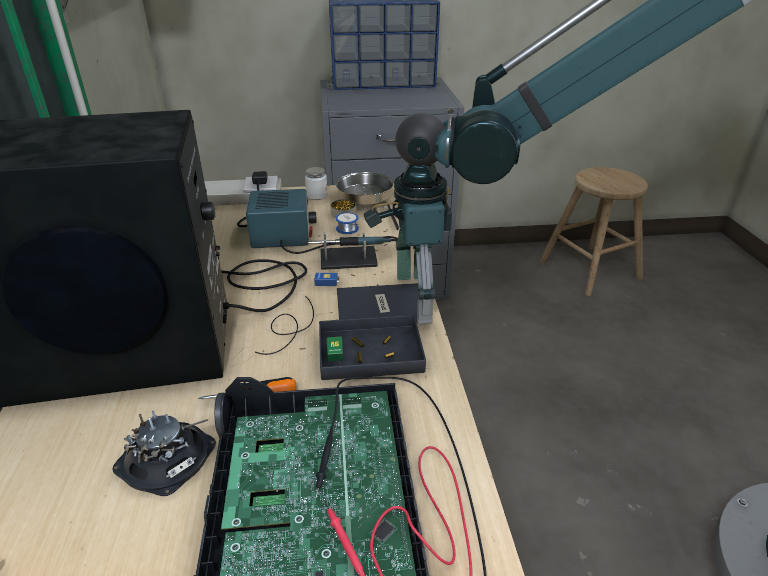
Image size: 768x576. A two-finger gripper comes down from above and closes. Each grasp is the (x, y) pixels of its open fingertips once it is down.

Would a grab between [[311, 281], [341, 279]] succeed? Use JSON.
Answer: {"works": true}

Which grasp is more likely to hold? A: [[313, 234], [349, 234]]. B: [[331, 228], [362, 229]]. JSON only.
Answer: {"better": "B", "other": "slips"}

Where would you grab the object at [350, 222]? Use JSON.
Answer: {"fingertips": [[332, 227], [361, 226]]}

